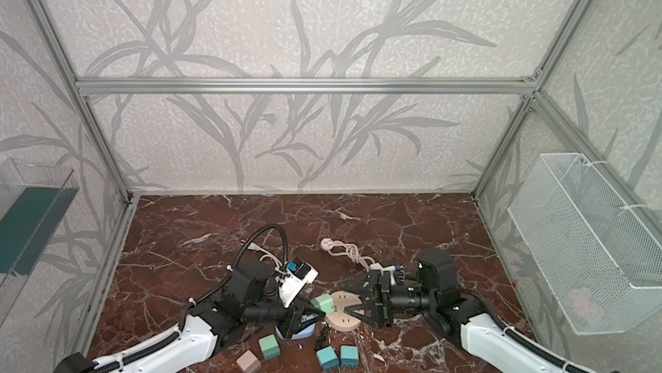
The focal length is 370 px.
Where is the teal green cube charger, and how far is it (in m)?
(349, 353), 0.878 m
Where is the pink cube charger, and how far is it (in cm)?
(248, 361), 85.9 cm
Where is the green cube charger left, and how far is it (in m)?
(271, 349), 0.878 m
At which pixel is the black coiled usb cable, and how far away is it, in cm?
(323, 341), 90.7 cm
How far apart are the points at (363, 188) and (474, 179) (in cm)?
37.0
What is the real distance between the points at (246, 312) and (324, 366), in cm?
31.9
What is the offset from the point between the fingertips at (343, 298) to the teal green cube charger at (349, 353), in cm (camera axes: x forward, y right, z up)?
9.6, 2.9, -15.0
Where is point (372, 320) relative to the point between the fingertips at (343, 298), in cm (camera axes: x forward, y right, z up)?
-2.9, 5.6, -4.0
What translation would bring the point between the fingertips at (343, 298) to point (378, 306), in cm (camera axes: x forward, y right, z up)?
-5.4, 6.2, -0.5
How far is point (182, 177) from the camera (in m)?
1.23
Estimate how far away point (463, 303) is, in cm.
65.3
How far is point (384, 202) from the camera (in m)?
1.23
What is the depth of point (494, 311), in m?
0.97
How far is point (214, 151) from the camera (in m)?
1.16
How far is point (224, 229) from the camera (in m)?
1.15
